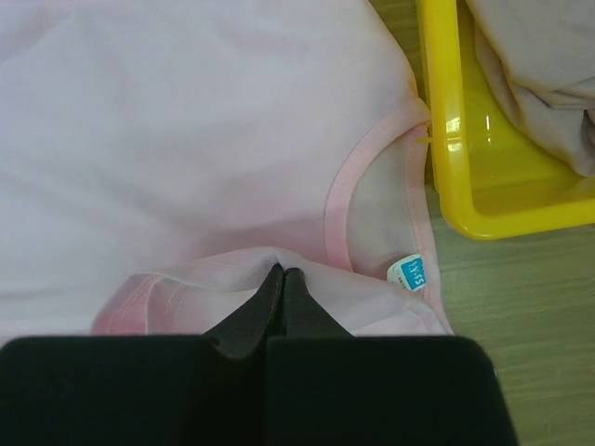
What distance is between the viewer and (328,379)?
1.25 inches

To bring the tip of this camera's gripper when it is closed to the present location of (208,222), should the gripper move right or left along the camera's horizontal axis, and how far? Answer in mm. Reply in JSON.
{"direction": "left", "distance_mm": 52}

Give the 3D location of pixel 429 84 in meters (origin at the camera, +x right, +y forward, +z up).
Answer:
(0.065, 0.183, 0.071)

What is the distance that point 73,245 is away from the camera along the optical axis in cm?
23.7

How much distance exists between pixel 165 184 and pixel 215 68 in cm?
7.7

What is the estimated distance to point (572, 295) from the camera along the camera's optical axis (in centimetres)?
24.3

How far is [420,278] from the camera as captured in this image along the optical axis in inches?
9.44

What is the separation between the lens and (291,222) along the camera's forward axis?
0.767 feet

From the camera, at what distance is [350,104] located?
0.22 metres

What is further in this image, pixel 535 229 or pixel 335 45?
pixel 335 45

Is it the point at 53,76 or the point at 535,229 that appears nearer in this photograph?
the point at 535,229

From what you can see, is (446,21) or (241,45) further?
(241,45)

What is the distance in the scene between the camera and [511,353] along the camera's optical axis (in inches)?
9.93

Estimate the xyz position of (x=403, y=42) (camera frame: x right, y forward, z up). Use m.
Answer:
(0.061, 0.212, 0.107)

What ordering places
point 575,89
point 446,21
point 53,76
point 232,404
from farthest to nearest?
point 53,76, point 575,89, point 446,21, point 232,404

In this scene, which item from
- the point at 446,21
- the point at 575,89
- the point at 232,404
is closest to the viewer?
the point at 232,404

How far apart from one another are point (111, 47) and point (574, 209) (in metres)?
0.26

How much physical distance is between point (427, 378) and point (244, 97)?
0.21m

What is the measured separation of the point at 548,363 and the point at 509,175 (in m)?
0.14

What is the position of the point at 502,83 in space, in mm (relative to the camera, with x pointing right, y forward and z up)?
(116, 206, 81)

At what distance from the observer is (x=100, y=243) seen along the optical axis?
23.7 cm

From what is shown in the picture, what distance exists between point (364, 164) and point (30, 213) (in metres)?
0.22

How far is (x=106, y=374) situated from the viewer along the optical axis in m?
0.03

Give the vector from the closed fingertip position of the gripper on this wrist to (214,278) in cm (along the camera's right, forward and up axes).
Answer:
(-3.9, 4.1, -0.8)

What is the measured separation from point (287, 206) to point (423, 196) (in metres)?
0.09

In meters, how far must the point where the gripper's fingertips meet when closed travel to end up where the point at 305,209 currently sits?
0.09

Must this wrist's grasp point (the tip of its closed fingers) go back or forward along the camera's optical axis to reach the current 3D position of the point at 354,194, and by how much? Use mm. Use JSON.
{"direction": "forward", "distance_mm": 81}
